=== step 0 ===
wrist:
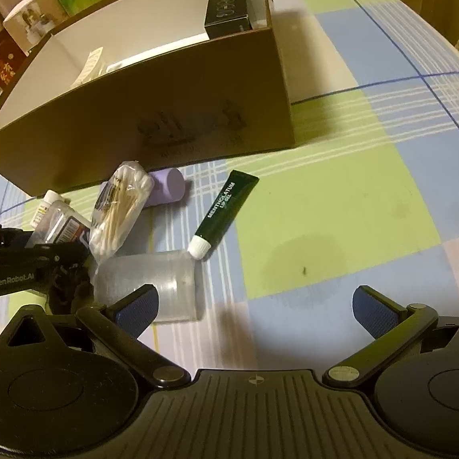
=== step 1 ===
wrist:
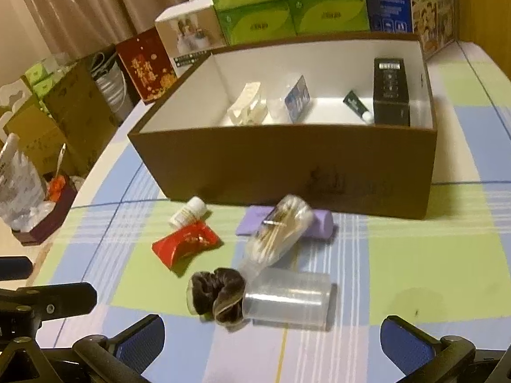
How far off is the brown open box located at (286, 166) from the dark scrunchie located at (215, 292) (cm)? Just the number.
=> 14.3
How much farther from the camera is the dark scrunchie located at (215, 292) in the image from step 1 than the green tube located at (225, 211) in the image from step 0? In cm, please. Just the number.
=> 7.7
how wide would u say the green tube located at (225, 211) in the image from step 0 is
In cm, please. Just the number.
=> 2.1
